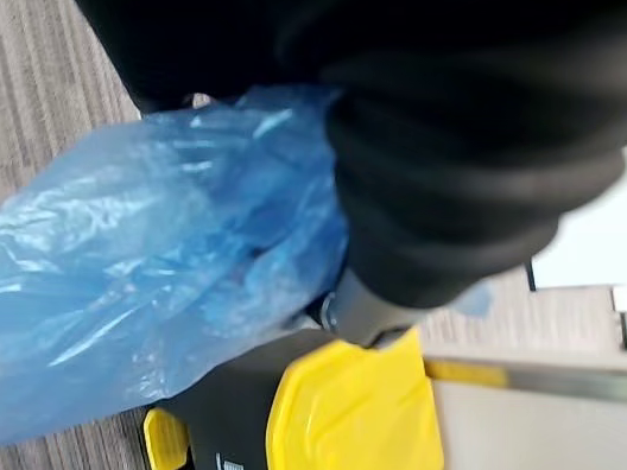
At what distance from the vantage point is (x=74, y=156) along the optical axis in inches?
3.43

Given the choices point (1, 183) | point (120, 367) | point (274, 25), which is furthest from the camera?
point (1, 183)

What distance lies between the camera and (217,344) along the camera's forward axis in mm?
97

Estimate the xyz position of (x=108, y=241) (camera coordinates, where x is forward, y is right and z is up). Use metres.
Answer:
(0.082, -0.046, -0.002)

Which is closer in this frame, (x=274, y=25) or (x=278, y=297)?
(x=274, y=25)

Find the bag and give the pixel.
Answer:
(114, 280)

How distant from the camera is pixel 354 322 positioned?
99 millimetres

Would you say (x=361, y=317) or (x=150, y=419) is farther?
(x=150, y=419)

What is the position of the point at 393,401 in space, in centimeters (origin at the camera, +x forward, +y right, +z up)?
(43.6, 9.6, -20.1)

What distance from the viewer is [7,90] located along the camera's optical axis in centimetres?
53.7

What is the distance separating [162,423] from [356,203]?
651mm

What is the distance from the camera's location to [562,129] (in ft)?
0.160

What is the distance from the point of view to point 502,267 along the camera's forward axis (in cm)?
6.9

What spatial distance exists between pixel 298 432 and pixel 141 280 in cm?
32.6

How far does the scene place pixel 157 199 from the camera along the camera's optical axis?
0.084 m

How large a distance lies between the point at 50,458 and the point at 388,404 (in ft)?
1.624

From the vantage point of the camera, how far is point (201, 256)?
9.0 cm

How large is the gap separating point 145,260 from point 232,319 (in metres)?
0.026
